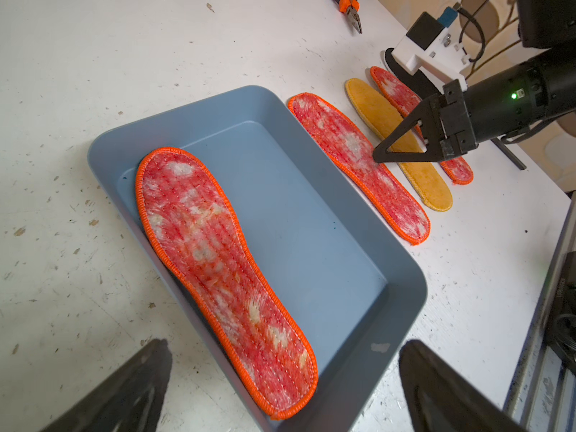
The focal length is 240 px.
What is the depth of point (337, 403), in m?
0.18
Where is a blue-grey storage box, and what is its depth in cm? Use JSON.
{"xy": [352, 239], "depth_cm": 26.5}
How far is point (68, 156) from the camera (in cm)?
21.0
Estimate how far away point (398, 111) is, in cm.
39.6
